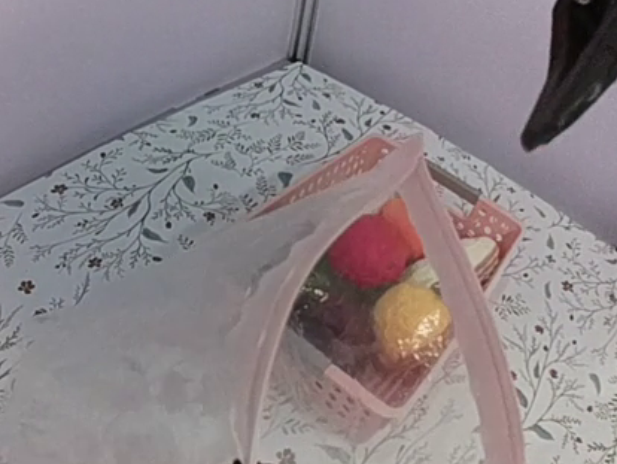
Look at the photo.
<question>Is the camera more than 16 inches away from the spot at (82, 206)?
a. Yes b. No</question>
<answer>a</answer>
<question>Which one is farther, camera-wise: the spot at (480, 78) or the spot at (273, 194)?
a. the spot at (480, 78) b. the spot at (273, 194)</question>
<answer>a</answer>
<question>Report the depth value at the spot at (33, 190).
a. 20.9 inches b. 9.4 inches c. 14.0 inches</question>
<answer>a</answer>
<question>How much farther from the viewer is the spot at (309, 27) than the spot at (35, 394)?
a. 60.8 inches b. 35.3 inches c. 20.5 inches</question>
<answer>c</answer>
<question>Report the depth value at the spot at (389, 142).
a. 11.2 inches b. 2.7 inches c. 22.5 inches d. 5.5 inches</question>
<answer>c</answer>
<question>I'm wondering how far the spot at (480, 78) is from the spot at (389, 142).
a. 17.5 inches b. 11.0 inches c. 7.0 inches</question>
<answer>b</answer>
